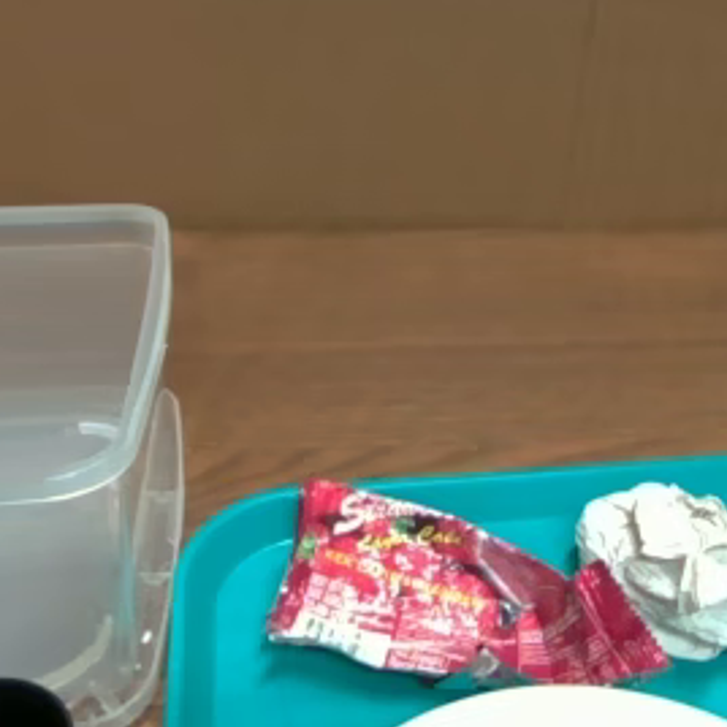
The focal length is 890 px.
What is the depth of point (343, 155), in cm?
60.1
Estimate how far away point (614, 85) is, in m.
0.591
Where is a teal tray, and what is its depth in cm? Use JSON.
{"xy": [278, 709], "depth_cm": 28.2}
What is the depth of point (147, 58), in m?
0.561
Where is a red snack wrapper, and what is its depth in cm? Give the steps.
Location: (419, 595)
Edge pixels: (295, 558), (665, 656)
Span in the image = √((665 − 295)² + (656 − 558)²) = 383 px
Real span ≈ 12.5 cm
Distance from the camera = focal length × real span ÷ span in the image = 890 × 12.5 ÷ 383 = 29.0 cm
